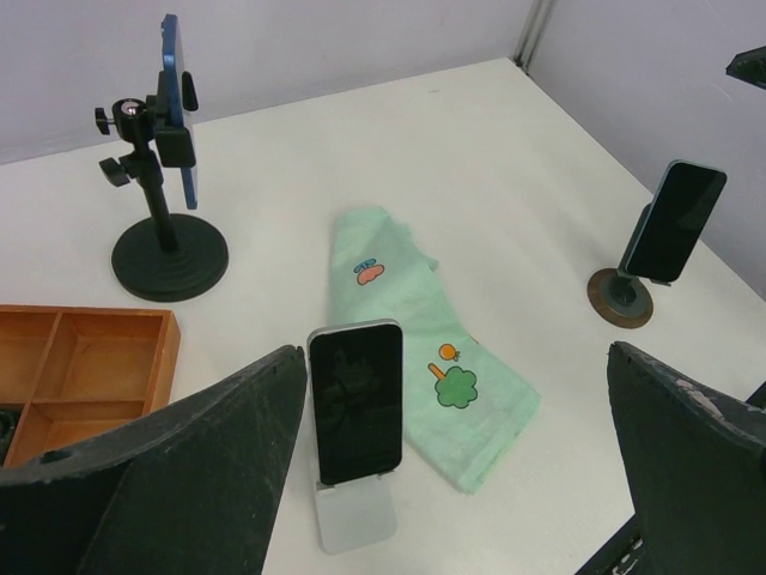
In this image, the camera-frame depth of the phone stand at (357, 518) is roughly 46cm.
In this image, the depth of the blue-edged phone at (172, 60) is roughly 36cm.
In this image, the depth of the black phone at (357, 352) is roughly 38cm.
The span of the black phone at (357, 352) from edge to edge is 7cm.
